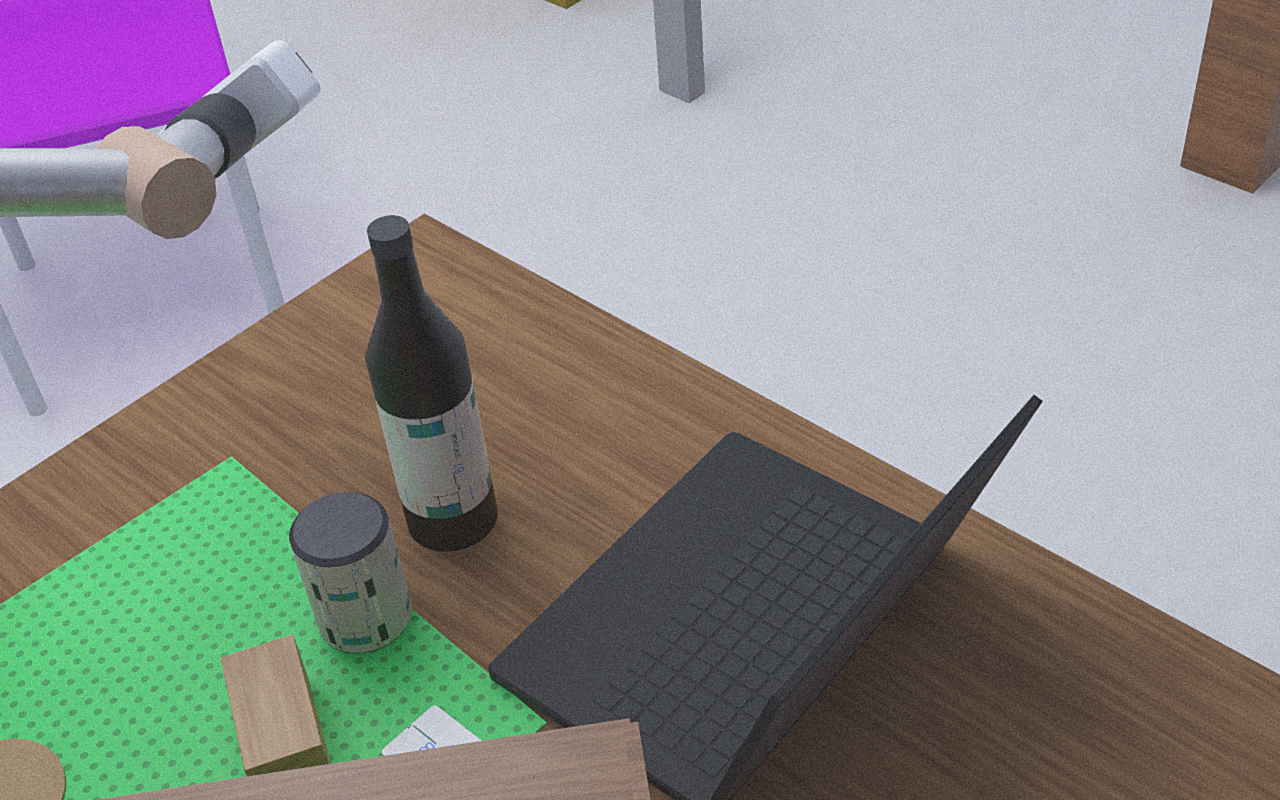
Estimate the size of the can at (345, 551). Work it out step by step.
True span ~ 12.5 cm
Opposite edges: (327, 495), (378, 648)
Span in the image = sqrt((378 - 327)**2 + (648 - 495)**2) = 161 px
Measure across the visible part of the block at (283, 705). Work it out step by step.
True span ~ 5.6 cm
Opposite edges: (234, 719), (313, 698)
Span in the image = sqrt((313 - 234)**2 + (719 - 698)**2) = 82 px
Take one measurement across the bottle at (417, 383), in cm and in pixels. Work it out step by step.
True span ~ 7.4 cm
Opposite edges: (374, 394), (470, 370)
Span in the image = sqrt((470 - 374)**2 + (394 - 370)**2) = 99 px
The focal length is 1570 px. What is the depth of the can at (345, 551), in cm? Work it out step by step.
Distance from the camera = focal length * true span / span in the image = 1570 * 12.5 / 161 = 121.9 cm
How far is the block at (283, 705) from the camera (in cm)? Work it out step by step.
Distance from the camera = focal length * true span / span in the image = 1570 * 5.6 / 82 = 107.2 cm
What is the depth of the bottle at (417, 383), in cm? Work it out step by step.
Distance from the camera = focal length * true span / span in the image = 1570 * 7.4 / 99 = 117.4 cm
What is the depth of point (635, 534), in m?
1.264
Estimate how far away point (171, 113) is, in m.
2.107
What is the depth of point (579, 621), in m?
1.203
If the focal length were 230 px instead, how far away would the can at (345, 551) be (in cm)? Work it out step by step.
Distance from the camera = focal length * true span / span in the image = 230 * 12.5 / 161 = 17.9 cm
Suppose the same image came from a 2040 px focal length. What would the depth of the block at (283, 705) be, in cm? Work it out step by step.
Distance from the camera = focal length * true span / span in the image = 2040 * 5.6 / 82 = 139.3 cm
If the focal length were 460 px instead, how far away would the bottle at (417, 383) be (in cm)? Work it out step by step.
Distance from the camera = focal length * true span / span in the image = 460 * 7.4 / 99 = 34.4 cm
